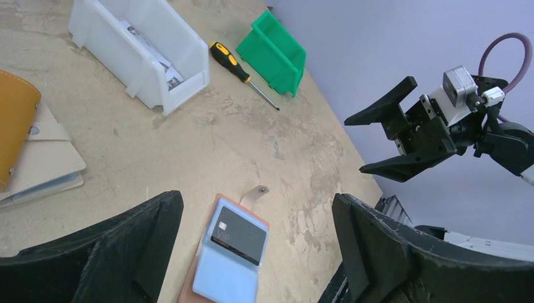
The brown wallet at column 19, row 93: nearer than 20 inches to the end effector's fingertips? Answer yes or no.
yes
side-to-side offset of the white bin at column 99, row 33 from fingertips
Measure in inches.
left by 8.3 inches
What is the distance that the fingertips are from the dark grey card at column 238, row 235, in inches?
10.1 inches
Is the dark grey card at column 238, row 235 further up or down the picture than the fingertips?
down
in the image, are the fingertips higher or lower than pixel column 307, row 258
higher
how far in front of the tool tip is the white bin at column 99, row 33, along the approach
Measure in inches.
10.3 inches
